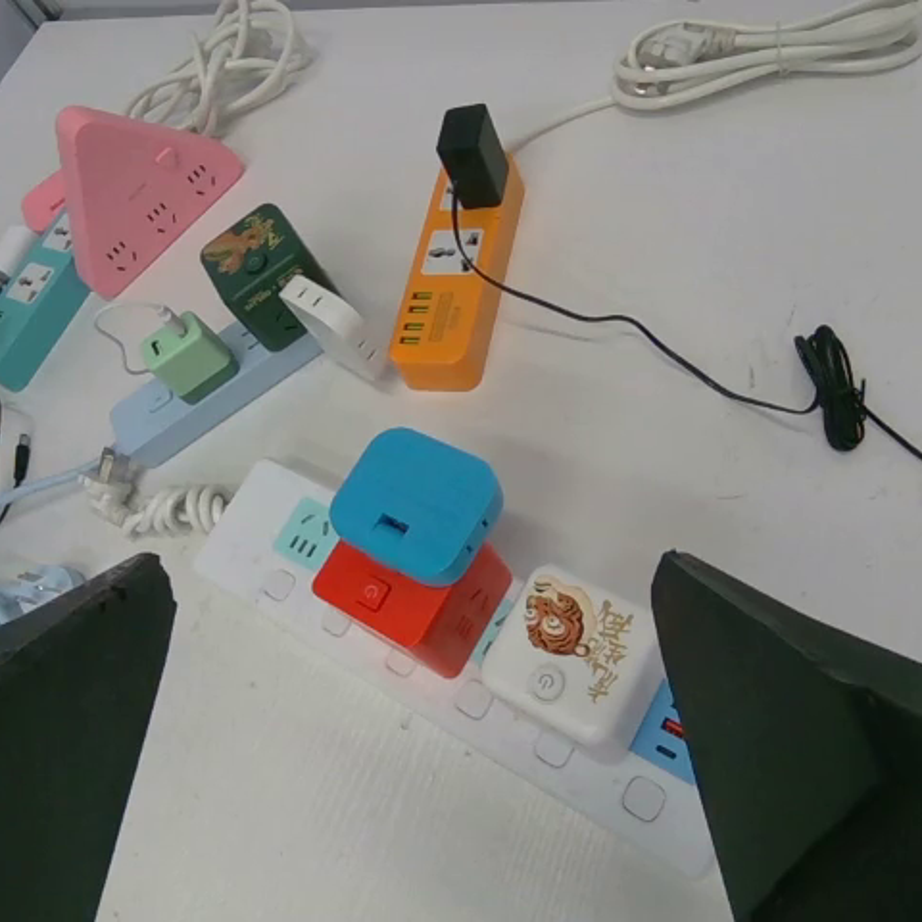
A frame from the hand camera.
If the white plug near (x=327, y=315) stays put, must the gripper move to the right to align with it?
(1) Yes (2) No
(2) No

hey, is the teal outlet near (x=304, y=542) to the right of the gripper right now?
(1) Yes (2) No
(2) No

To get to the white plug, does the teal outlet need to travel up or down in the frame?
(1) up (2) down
(1) up

